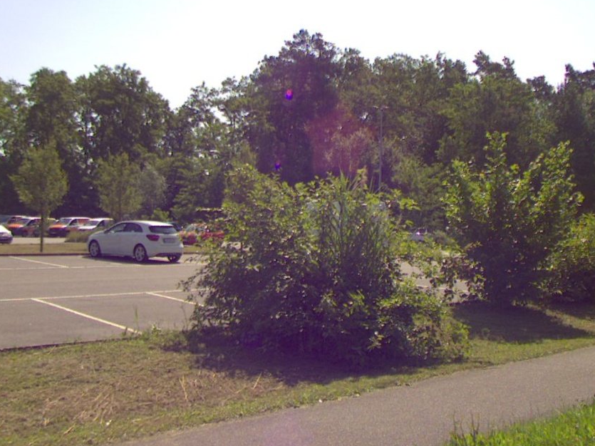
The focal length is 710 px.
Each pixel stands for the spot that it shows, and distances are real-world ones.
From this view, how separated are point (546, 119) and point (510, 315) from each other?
1926 inches

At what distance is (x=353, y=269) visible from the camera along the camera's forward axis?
10522 mm

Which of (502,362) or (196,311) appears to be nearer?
(502,362)

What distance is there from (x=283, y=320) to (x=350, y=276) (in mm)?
1213

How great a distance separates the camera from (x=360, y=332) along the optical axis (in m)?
9.97

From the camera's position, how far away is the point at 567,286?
1697cm

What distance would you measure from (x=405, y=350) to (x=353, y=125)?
66.1 metres

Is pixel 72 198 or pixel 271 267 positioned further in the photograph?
pixel 72 198

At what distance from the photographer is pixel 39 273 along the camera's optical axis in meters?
19.1

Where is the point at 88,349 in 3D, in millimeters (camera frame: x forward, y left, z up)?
(9078, 2740, -1585)

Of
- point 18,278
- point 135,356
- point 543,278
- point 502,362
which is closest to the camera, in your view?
point 135,356

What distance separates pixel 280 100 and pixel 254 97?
360 centimetres

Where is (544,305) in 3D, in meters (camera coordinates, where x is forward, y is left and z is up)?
(15.87, -5.43, -1.76)

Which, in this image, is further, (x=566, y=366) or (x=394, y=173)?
(x=394, y=173)

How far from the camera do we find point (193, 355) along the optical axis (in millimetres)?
9087

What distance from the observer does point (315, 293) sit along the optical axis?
32.7 ft

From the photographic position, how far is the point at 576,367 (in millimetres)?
9144

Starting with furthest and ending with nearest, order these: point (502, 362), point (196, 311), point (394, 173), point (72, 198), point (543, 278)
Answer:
point (72, 198) → point (394, 173) → point (543, 278) → point (196, 311) → point (502, 362)

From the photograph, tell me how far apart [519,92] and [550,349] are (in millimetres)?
55131

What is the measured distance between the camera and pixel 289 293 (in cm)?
1013

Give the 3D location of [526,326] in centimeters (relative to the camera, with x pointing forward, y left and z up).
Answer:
(1356, -431, -189)

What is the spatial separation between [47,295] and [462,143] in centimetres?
5302

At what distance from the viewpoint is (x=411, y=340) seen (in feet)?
36.5
